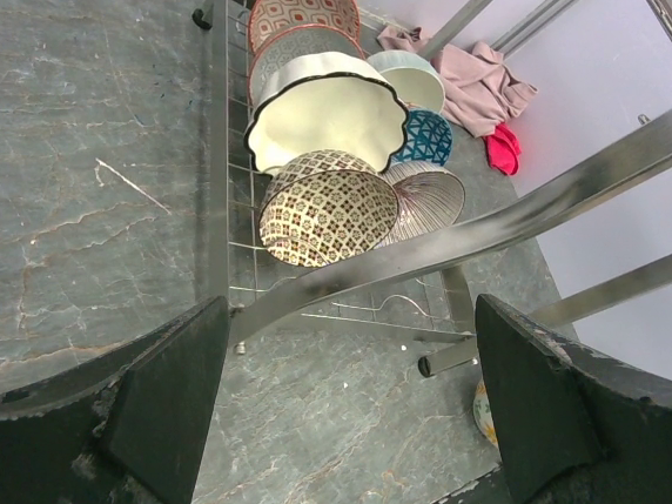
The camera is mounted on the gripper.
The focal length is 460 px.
<question>Is the brown lattice bowl seen at 327,209 further away from the camera than the point at 498,367?</question>
<answer>yes</answer>
<question>I'd like the distance from the camera to the scalloped white bowl seen at 327,112. Answer in a sentence.</question>
<answer>The estimated depth of the scalloped white bowl seen at 327,112 from the camera is 38.3 cm.</answer>
<question>Does the camera see the point at 235,306 at a greater distance than the point at 12,370?</question>
<answer>yes</answer>
<question>What's the depth of the point at 136,155 in this frame? Answer in a sentence.</question>
<answer>The camera depth at the point at 136,155 is 39.3 cm.</answer>
